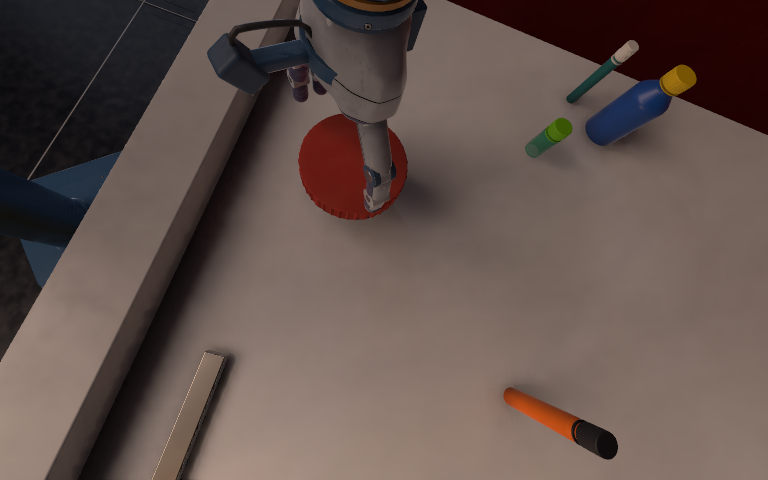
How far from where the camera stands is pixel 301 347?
35.7 cm

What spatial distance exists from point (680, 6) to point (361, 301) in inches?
78.14

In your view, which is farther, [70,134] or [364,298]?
[70,134]

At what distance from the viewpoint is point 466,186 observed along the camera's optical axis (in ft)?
1.445

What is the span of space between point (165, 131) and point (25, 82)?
1.746 metres

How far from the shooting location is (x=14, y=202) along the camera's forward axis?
724mm

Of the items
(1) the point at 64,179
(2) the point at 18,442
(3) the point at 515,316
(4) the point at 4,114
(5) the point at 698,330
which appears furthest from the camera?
(4) the point at 4,114

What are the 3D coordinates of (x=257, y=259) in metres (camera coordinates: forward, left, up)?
(0.370, 0.156, -0.024)

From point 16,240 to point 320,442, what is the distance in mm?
1635

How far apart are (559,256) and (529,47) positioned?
365 mm

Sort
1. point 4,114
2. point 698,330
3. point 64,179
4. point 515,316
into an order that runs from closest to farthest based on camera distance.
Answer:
point 515,316 < point 698,330 < point 64,179 < point 4,114

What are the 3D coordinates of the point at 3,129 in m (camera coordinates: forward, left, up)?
(1.259, 1.600, 0.465)

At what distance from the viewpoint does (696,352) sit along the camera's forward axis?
448 millimetres

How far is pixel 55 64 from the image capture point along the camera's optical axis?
1.350 m

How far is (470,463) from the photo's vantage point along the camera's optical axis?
0.362m

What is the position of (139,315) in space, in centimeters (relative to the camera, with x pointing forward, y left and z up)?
(31.0, 25.3, -7.8)

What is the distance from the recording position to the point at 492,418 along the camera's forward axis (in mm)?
378

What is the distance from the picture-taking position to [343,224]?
39.7 cm

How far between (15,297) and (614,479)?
73.66 inches

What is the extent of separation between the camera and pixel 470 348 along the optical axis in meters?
0.392

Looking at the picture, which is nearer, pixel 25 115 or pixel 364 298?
pixel 364 298

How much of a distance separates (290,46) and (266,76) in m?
0.022

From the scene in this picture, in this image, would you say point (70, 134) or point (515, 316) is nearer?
point (515, 316)
